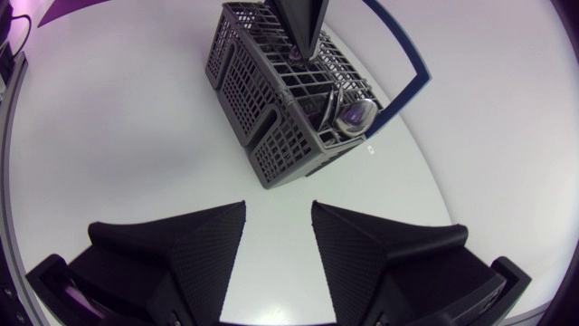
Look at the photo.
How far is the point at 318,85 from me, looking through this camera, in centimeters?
19 cm

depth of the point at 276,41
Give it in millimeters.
200 mm

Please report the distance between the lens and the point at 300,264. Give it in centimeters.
23 cm

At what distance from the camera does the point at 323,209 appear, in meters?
0.11 m

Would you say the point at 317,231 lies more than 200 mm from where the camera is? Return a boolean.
false

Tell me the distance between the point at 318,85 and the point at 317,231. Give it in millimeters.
138 mm

